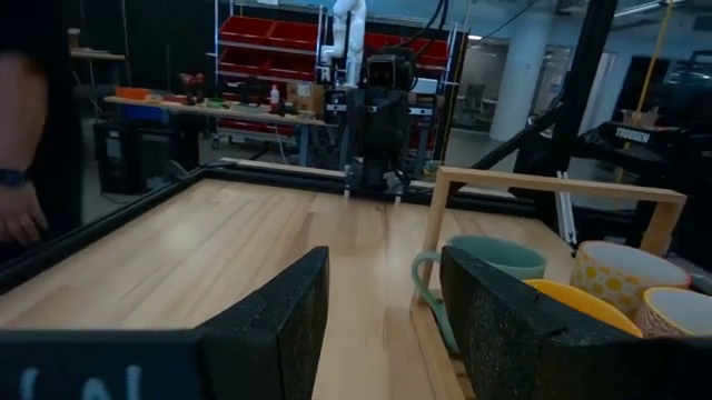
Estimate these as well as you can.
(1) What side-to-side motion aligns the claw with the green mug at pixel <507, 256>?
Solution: Right 5.6 inches
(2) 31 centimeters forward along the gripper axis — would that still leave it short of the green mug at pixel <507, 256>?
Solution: No
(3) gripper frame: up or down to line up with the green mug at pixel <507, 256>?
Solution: Down
